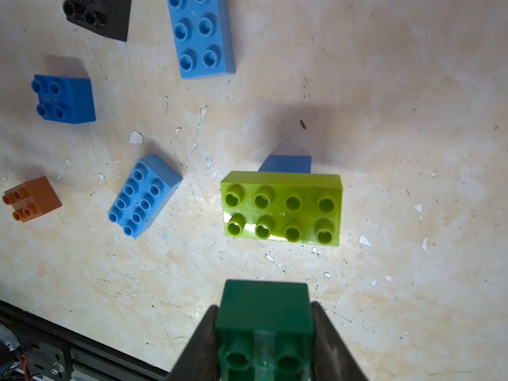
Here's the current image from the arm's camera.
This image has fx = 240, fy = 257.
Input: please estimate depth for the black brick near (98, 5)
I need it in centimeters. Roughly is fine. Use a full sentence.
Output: From the lens, the black brick near (98, 5) is about 16 centimeters away.
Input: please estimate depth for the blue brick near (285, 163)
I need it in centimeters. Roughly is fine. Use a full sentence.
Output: From the lens, the blue brick near (285, 163) is about 16 centimeters away.
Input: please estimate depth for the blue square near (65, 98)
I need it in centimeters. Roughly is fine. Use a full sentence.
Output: From the lens, the blue square near (65, 98) is about 18 centimeters away.
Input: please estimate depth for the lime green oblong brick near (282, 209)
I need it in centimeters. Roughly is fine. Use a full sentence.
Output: From the lens, the lime green oblong brick near (282, 209) is about 13 centimeters away.
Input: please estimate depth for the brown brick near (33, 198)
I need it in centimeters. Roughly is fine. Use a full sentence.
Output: From the lens, the brown brick near (33, 198) is about 22 centimeters away.
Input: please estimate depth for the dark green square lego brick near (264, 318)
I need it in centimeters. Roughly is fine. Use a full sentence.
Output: From the lens, the dark green square lego brick near (264, 318) is about 8 centimeters away.
